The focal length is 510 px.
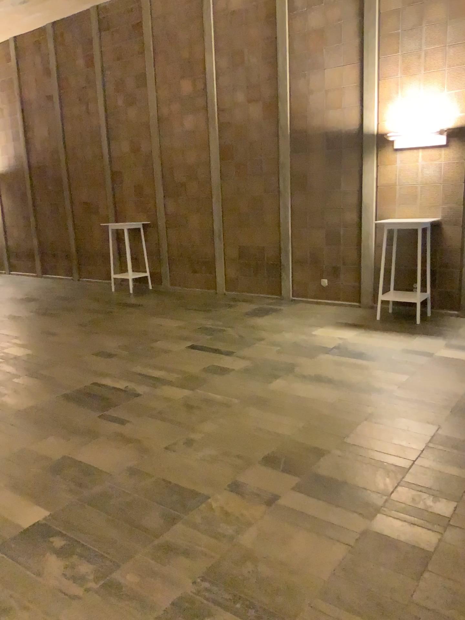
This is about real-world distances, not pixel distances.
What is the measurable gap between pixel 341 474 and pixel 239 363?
2.05m

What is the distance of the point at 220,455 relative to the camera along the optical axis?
10.1 ft

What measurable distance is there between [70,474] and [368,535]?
165cm

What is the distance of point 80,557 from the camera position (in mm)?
2246

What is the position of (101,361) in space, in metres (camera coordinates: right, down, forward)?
(-1.23, 0.55, 4.88)

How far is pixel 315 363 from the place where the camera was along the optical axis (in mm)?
4691

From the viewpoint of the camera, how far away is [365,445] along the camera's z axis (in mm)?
3131

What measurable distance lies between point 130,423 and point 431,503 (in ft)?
6.50

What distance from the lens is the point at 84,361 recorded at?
16.0 feet

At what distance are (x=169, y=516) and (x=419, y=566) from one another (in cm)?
115

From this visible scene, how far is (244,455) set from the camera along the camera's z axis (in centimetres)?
307

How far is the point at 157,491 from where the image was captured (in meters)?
2.73

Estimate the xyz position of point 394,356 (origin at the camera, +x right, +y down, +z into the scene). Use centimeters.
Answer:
(153, 50, 483)

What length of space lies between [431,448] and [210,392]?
171 centimetres

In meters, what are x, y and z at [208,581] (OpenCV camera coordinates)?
(-0.09, 1.12, 2.06)

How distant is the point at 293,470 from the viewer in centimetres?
289

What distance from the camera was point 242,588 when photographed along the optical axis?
202 cm

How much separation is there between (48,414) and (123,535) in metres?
1.65
